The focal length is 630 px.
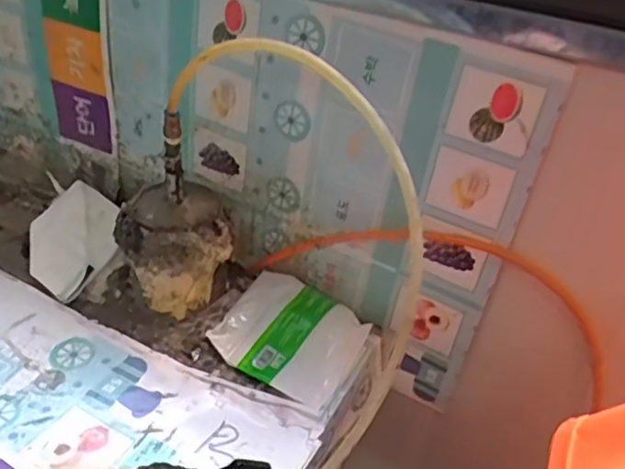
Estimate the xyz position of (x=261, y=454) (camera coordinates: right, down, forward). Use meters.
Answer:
(-0.042, 0.182, 0.518)

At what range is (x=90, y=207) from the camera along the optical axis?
706mm

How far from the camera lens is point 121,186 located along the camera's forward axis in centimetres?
76.8

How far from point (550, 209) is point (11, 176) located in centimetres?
67.3

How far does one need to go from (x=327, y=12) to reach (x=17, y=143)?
0.50m

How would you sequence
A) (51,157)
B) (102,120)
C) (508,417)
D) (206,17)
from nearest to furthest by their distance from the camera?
(206,17) → (508,417) → (102,120) → (51,157)

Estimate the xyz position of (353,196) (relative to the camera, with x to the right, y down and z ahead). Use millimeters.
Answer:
(40, -38, 619)

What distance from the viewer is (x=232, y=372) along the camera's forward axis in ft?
1.94

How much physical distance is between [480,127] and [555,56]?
79 millimetres

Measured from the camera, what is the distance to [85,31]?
2.232 ft

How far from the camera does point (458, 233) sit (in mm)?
574

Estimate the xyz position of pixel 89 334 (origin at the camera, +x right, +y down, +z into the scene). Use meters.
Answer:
(-0.218, 0.098, 0.615)

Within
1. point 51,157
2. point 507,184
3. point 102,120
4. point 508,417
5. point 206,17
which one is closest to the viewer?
point 507,184

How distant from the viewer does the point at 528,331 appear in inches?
23.90

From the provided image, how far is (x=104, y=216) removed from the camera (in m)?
0.71

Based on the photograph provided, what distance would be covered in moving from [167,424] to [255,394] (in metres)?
0.08

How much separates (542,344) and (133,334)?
0.40 meters

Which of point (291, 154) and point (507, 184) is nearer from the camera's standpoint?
point (507, 184)

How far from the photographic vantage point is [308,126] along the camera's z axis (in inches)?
23.69

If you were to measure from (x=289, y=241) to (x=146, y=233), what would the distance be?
6.47 inches

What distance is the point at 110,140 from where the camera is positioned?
738mm

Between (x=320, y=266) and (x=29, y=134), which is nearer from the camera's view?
(x=320, y=266)

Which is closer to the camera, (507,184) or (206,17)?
(507,184)
